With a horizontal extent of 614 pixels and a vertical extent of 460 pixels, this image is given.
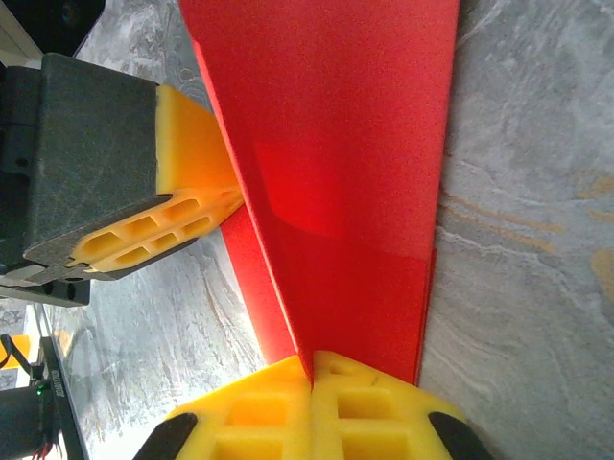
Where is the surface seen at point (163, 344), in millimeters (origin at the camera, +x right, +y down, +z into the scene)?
(-73, 57, 187)

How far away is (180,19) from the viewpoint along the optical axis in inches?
7.87

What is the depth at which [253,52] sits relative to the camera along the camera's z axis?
10.8 cm

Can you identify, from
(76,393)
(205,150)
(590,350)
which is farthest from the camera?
(76,393)

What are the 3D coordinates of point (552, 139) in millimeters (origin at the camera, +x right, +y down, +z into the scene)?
(44, -16, 66)

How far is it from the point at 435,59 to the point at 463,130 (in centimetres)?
1.7

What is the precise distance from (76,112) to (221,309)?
0.084 meters

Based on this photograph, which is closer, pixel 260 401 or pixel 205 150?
pixel 260 401

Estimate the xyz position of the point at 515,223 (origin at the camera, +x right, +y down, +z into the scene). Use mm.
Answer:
(39, -1, 70)

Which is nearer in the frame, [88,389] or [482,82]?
[482,82]

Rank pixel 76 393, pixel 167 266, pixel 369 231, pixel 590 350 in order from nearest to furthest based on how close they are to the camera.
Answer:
pixel 590 350 < pixel 369 231 < pixel 167 266 < pixel 76 393

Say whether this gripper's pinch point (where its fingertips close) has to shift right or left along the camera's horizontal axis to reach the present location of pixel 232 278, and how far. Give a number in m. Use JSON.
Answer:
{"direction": "left", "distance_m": 0.030}

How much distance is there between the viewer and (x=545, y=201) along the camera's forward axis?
0.066m

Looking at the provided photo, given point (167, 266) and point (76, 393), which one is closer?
point (167, 266)

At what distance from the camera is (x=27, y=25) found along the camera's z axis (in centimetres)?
13.2

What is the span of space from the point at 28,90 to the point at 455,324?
129mm

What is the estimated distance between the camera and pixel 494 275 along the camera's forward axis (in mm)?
72

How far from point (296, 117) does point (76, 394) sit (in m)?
0.341

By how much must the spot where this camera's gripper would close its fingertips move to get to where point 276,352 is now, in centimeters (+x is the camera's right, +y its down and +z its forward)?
(-1.1, 0.3, 2.5)

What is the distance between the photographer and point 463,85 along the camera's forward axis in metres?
0.079

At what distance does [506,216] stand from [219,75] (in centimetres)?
8.8

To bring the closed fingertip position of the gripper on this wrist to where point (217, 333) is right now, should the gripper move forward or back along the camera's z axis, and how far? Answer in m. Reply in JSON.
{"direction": "forward", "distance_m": 0.056}

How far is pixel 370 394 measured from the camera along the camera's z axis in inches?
2.80

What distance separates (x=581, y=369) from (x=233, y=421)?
0.061 metres

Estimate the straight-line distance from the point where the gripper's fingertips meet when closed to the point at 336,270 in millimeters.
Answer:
26

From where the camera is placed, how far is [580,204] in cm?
6.3

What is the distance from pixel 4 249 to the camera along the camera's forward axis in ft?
0.312
